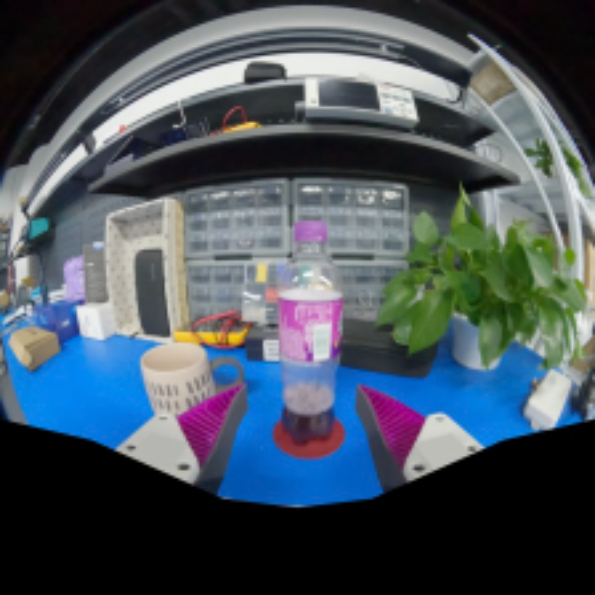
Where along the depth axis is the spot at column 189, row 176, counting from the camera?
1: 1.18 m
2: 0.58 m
2: 0.58 m
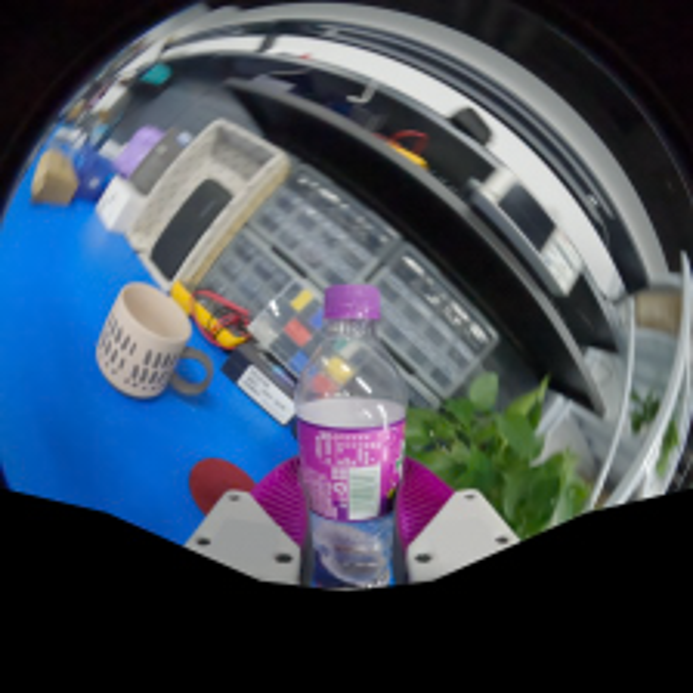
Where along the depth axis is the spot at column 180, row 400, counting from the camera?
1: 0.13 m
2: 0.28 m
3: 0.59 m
2: 0.28 m
